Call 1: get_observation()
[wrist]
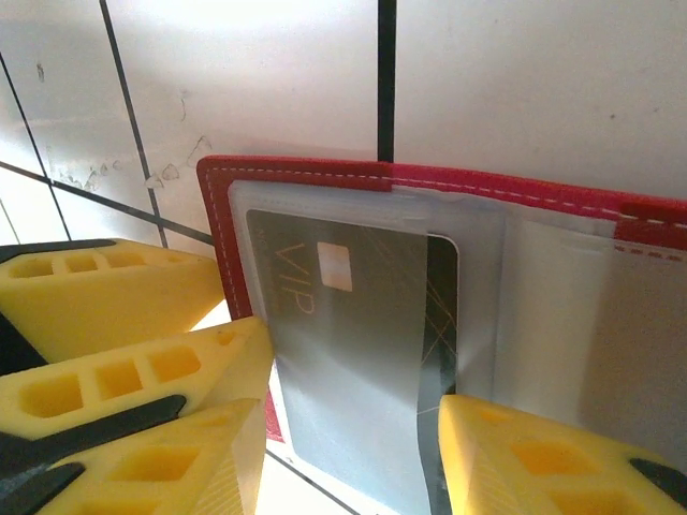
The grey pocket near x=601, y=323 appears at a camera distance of 3 inches.
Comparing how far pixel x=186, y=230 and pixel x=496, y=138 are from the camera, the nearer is pixel x=496, y=138.
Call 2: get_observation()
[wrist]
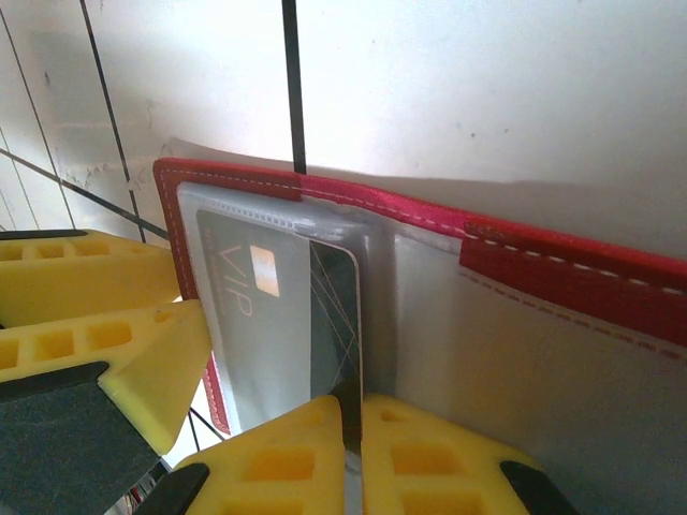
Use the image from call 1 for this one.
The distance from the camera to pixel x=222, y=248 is 5 inches.
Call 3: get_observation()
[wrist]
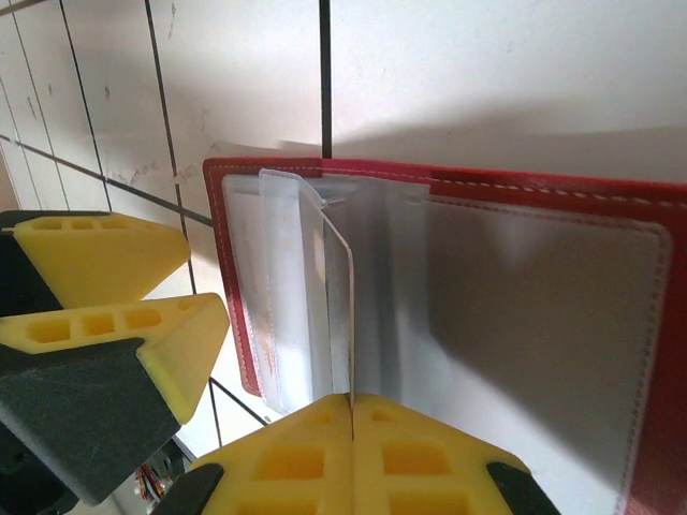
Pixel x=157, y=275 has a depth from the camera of 7 inches.
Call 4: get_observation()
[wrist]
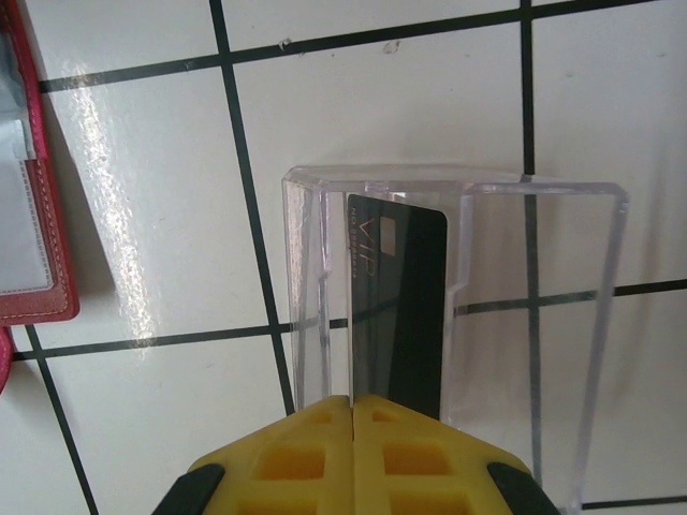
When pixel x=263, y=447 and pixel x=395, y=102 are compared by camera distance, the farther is pixel x=395, y=102.
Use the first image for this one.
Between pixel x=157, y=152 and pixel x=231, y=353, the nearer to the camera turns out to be pixel x=231, y=353.
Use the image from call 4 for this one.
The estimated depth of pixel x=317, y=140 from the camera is 6 inches.
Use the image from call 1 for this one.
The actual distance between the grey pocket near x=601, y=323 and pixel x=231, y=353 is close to 3 inches.
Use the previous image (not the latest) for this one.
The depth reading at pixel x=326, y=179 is 5 inches.
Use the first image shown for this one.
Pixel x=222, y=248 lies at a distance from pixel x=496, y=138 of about 3 inches.
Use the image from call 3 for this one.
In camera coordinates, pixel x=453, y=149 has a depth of 4 inches.
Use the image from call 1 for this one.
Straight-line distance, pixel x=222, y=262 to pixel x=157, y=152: 2 inches.
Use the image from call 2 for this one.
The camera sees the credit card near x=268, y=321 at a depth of 4 inches.
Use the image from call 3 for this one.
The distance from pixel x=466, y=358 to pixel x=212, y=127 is 5 inches.
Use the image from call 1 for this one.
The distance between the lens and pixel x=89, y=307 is 5 inches.
